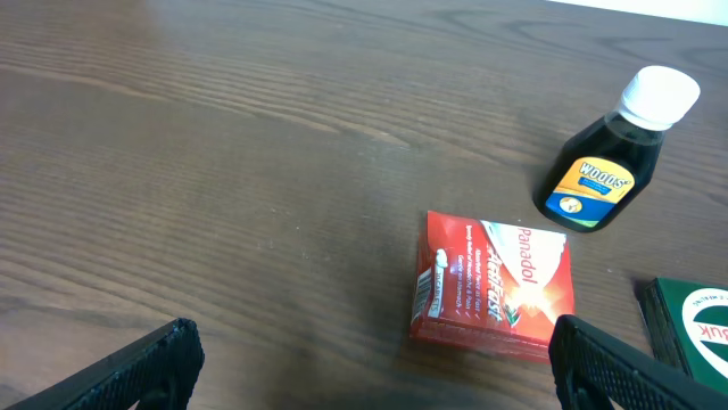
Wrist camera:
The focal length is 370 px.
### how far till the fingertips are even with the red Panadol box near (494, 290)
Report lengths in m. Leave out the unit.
0.084

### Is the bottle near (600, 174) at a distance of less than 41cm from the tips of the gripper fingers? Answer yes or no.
yes

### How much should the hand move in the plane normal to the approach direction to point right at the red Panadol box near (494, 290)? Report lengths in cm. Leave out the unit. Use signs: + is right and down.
(6.8, 5.4)

